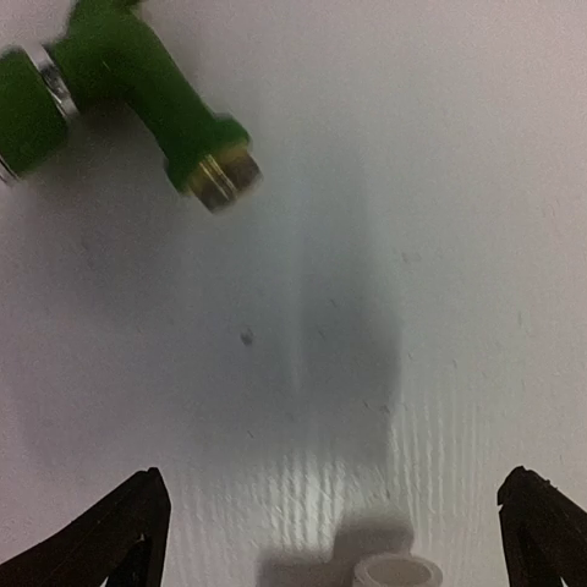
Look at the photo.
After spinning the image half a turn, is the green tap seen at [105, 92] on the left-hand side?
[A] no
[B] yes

A

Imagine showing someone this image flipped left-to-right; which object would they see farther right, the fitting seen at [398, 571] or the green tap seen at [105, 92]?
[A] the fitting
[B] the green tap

B

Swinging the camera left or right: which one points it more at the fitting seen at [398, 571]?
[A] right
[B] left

A

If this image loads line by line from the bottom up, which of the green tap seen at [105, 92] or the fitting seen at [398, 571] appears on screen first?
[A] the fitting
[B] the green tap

A

